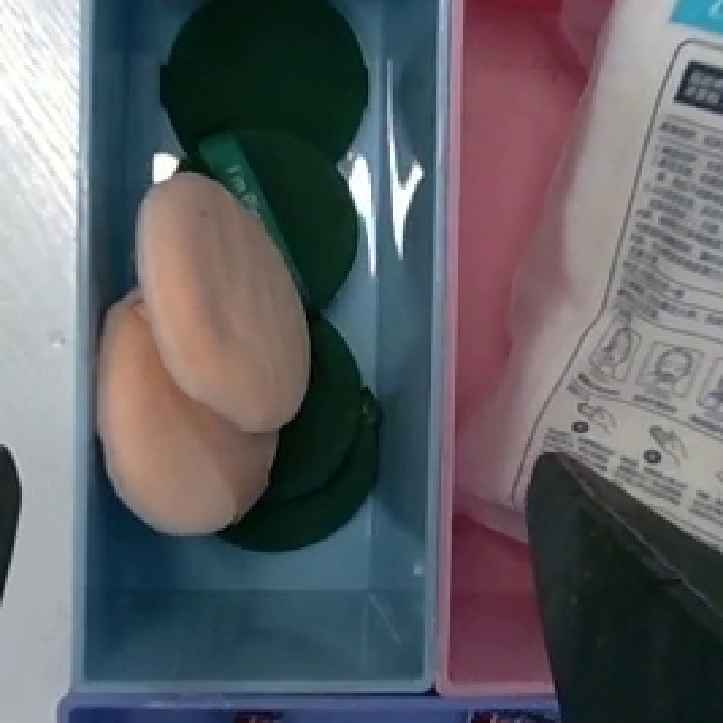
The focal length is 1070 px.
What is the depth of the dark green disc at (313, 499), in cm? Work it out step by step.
True size ≈ 4.3 cm
Edge pixels: (260, 551), (378, 436)
Apparent size = √((378 - 260)² + (551 - 436)²) = 165 px
Depth = focal length · true size / apparent size = 1070 · 4.3 / 165 = 27.9 cm
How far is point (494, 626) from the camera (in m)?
0.26
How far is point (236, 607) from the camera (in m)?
0.27
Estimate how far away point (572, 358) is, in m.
0.22
